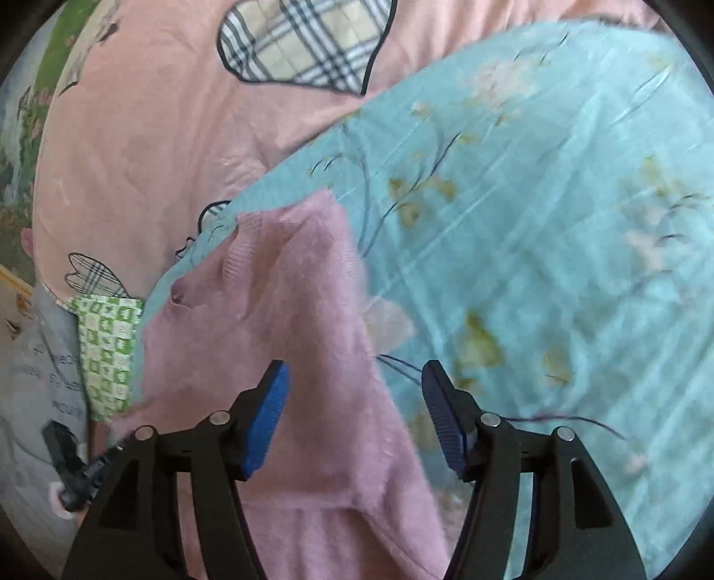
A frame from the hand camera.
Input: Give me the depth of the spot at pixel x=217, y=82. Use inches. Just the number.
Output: 7.4
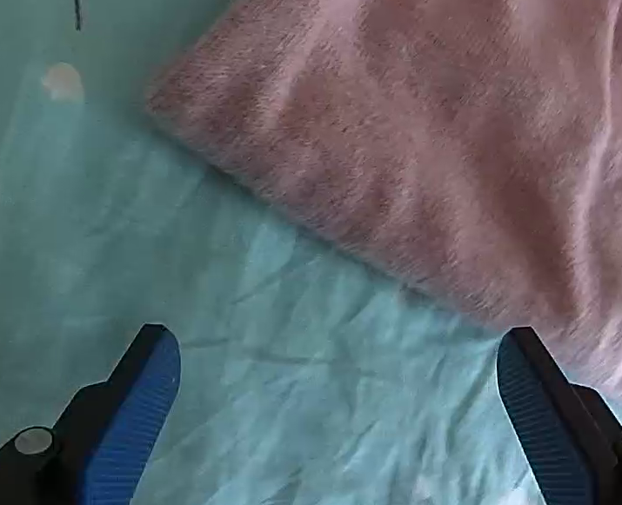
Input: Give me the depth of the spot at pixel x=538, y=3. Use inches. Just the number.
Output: 7.0
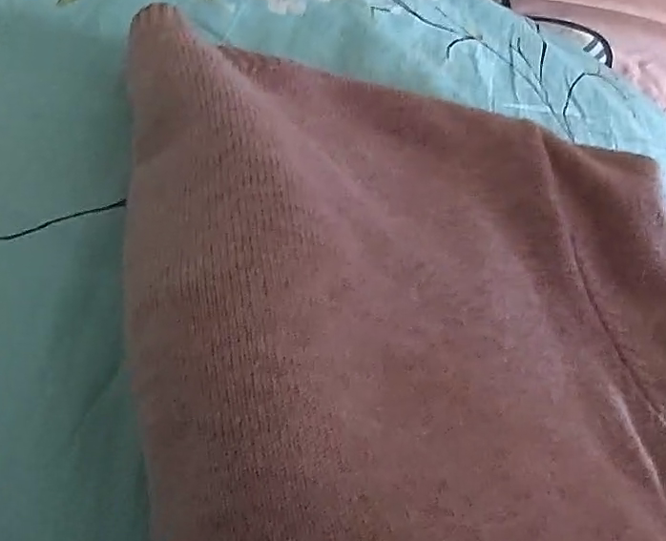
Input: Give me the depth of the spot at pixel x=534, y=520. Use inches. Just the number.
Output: 5.7
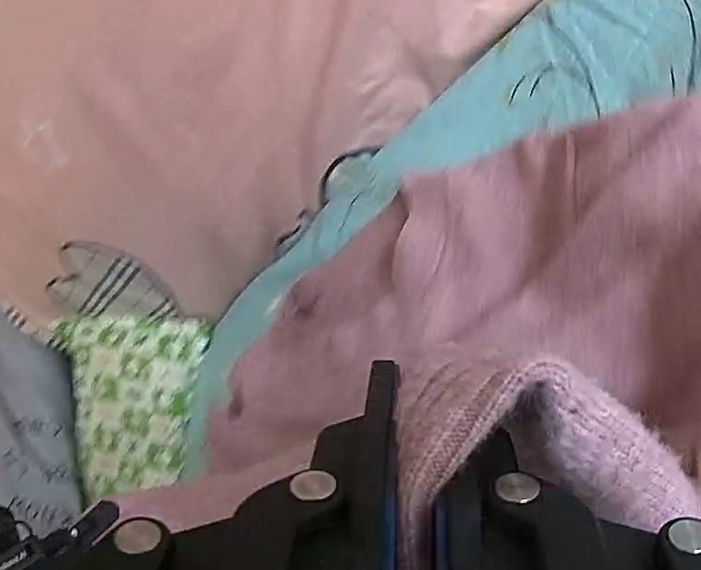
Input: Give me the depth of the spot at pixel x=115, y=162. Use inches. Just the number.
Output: 18.0
